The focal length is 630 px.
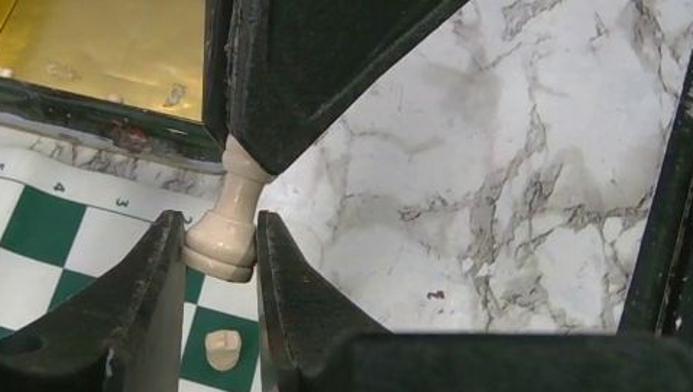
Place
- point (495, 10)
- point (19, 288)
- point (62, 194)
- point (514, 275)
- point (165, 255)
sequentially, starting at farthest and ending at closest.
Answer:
point (495, 10), point (514, 275), point (62, 194), point (19, 288), point (165, 255)

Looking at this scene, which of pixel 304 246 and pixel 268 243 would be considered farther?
pixel 304 246

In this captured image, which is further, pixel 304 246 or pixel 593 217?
pixel 593 217

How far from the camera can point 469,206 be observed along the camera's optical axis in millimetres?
377

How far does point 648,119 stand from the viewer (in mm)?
423

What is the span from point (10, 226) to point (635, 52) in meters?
0.409

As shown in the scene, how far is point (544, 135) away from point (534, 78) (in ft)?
0.137

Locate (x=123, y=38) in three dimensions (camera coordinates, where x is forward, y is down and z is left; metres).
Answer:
(0.377, -0.100, 0.141)

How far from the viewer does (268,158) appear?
0.392ft

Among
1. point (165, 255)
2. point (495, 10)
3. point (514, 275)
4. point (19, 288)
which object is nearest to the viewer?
point (165, 255)

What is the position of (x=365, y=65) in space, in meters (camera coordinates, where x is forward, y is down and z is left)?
(0.125, -0.026, -0.003)

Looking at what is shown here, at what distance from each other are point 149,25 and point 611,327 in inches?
12.59

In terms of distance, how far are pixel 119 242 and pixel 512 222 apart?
222 mm

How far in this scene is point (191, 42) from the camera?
0.384 meters

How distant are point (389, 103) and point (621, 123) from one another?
146 millimetres

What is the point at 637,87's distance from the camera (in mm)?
432

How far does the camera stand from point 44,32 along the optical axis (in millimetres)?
368

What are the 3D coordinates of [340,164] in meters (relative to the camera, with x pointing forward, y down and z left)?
(0.373, -0.019, 0.005)

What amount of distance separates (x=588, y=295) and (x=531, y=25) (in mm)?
184

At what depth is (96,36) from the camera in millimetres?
373

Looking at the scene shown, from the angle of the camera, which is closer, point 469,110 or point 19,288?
point 19,288

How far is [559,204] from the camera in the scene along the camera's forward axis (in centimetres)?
38.7

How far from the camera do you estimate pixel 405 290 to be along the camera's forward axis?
35.0cm
